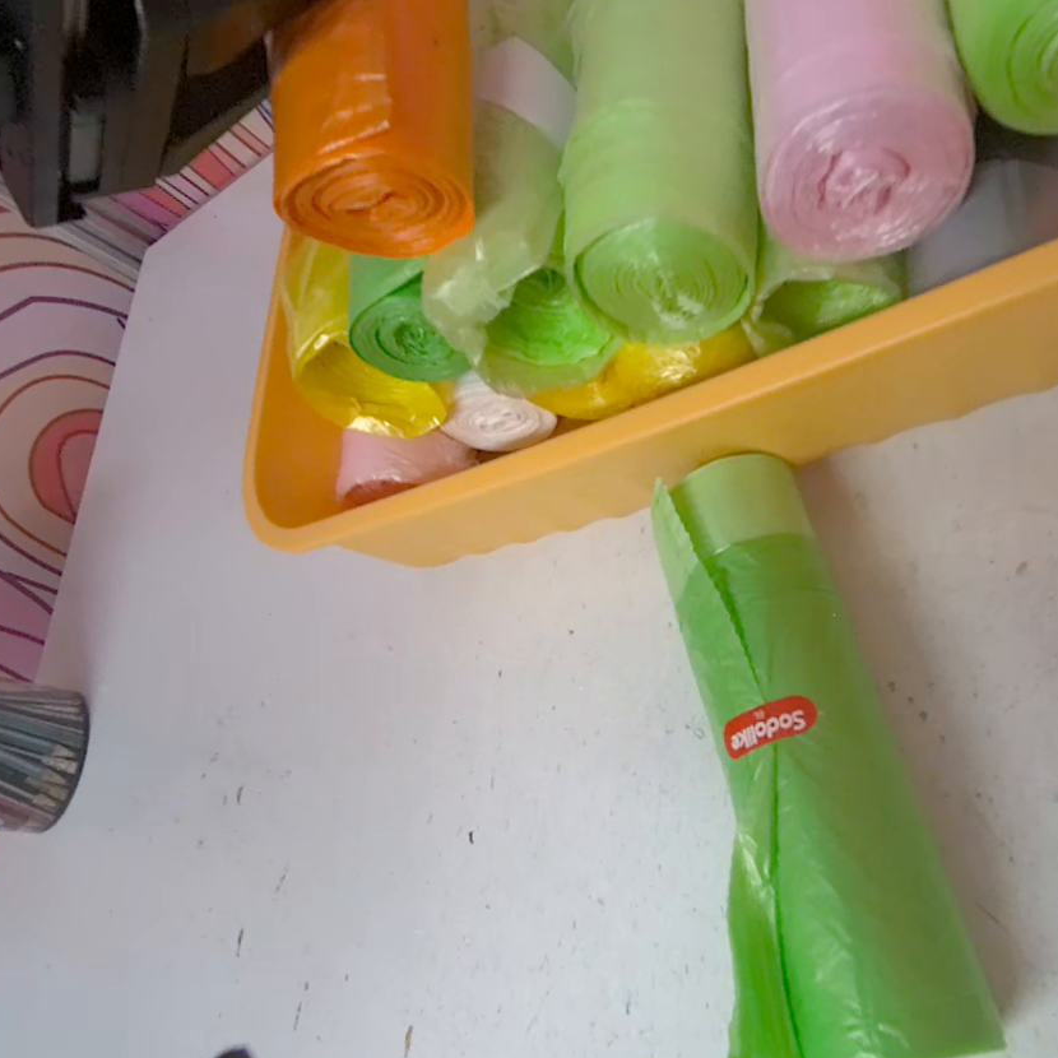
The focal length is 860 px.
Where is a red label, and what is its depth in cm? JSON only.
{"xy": [789, 715], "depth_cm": 20.7}
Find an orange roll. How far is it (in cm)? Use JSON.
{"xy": [372, 56], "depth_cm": 19.6}
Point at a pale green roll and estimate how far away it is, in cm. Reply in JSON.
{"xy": [662, 205], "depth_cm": 20.2}
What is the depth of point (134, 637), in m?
0.532
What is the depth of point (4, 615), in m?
0.649
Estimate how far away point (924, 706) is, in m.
0.227
